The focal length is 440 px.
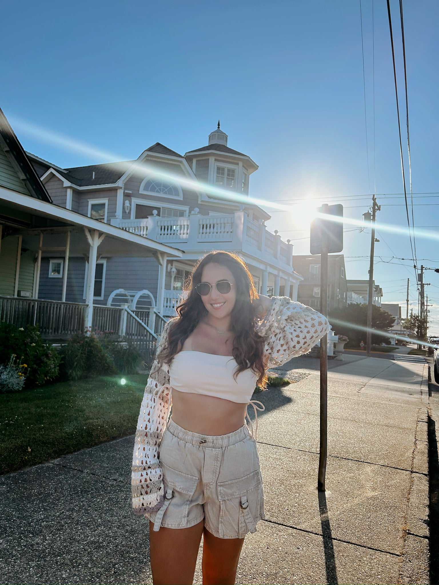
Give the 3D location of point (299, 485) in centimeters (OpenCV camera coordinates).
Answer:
(77, 187, 426)

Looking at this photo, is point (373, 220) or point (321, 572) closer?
point (321, 572)

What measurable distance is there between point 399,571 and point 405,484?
173 cm

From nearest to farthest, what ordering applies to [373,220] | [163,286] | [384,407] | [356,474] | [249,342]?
[249,342] < [356,474] < [384,407] < [163,286] < [373,220]

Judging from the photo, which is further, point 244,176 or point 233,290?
point 244,176

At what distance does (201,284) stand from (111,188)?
17893 millimetres

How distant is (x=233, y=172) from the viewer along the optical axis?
22.0m

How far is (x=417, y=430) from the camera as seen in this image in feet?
22.2

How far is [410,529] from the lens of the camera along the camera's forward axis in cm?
351

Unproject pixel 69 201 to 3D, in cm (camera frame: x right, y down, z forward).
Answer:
(-665, -403, 1948)

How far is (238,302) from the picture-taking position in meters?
2.42

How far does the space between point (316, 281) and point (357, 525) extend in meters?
42.3

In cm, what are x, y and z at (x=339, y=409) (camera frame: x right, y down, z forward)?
(217, 211, 795)

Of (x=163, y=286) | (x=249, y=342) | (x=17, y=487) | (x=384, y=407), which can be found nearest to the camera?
(x=249, y=342)

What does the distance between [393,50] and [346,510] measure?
24.5 feet

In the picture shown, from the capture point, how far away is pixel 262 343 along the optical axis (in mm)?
2373

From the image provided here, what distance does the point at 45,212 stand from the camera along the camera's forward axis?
9133 millimetres

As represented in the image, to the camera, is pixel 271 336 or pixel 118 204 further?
pixel 118 204

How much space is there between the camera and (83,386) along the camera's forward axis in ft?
27.0

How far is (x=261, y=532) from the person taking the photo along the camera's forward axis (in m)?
3.33

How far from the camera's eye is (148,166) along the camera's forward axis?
19.4m

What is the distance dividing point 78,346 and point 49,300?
1191 mm

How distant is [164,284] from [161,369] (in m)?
13.4
